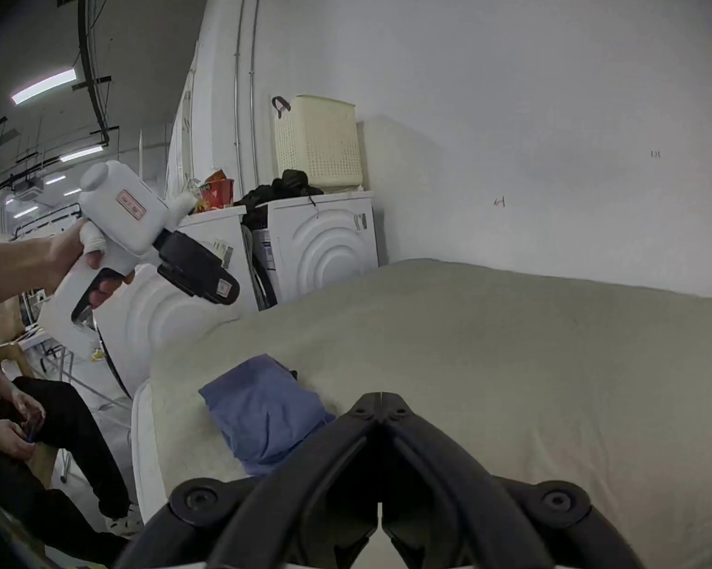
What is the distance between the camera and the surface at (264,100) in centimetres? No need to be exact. 152
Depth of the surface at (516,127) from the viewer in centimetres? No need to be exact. 73
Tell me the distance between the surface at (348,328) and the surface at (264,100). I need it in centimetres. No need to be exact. 184
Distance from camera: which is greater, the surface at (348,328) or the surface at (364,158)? surface at (364,158)
